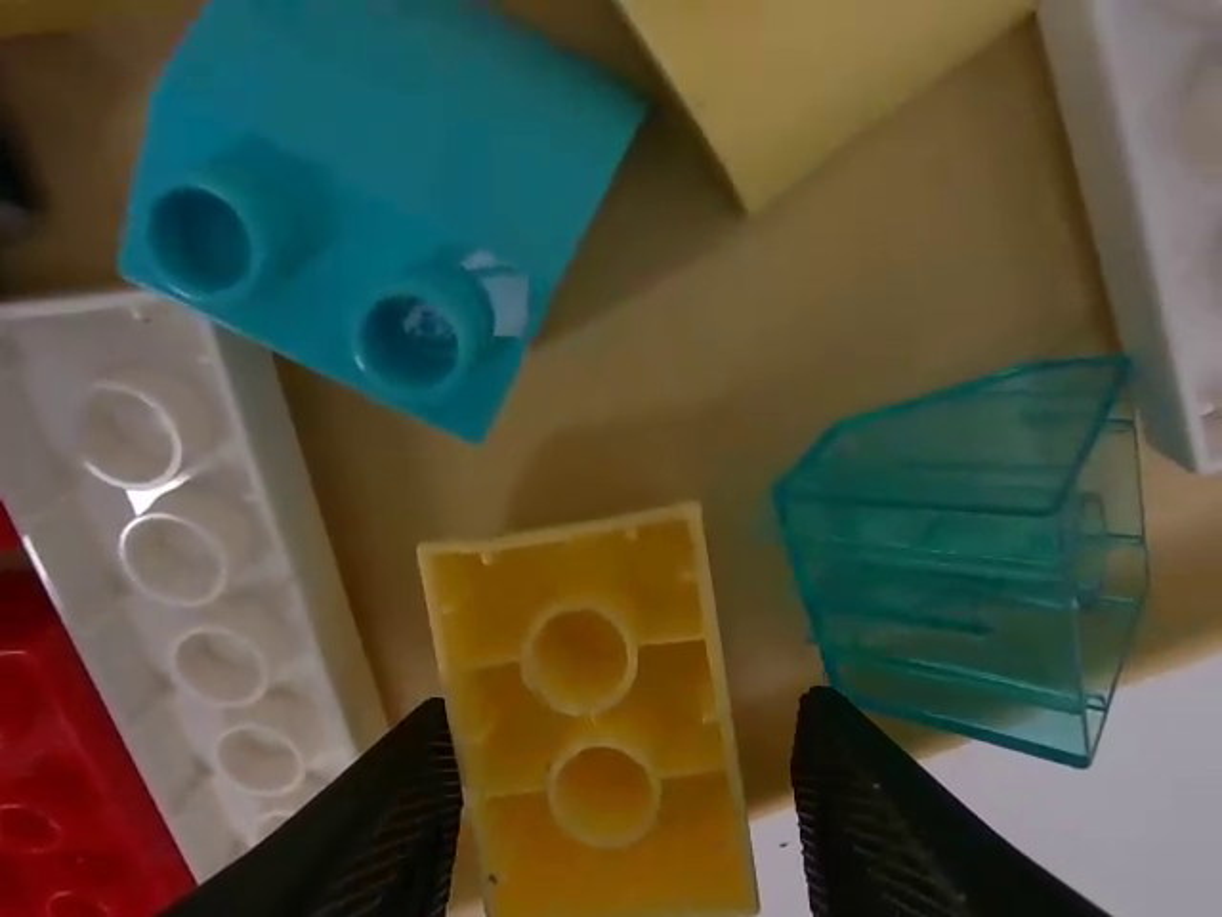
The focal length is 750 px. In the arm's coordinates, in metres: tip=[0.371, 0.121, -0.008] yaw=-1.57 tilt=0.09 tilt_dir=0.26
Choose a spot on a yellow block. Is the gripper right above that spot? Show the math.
Yellow block: at (596, 717)
Where the gripper would land: (631, 736)
Offset right in the image: about -0.003 m
Offset up in the image: about 0.011 m
Image right, in the arm's axes = (cos(yaw), sin(yaw)) = (cos(-1.57), sin(-1.57)) = (0.001, -1.000)
Image up, in the arm's axes = (-sin(yaw), cos(yaw)) = (1.000, 0.001)
Move = offset right * image right + offset up * image up = -0.003 * (0.001, -1.000) + 0.011 * (1.000, 0.001) = (0.011, 0.003) m
Goal = tip + move = (0.371, 0.121) + (0.011, 0.003) = (0.382, 0.124) m
Length of the move = sqrt(0.011^2 + 0.003^2) = 0.011 m
Lined up (within 0.02 m)? 0.011 < 0.02, so yes
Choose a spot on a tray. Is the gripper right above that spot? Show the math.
Tray: at (764, 335)
Where the gripper would land: (631, 736)
Offset right in the image: about 0.016 m
Offset up in the image: about 0.048 m
Image right, in the arm's axes = (cos(yaw), sin(yaw)) = (cos(-1.57), sin(-1.57)) = (0.001, -1.000)
Image up, in the arm's axes = (-sin(yaw), cos(yaw)) = (1.000, 0.001)
Move = offset right * image right + offset up * image up = 0.016 * (0.001, -1.000) + 0.048 * (1.000, 0.001) = (0.048, -0.016) m
Goal = tip + move = (0.371, 0.121) + (0.048, -0.016) = (0.419, 0.105) m
Length of the move = sqrt(0.048^2 + (-0.016)^2) = 0.051 m
Lined up (within 0.02 m)? 0.051 >= 0.02, so no
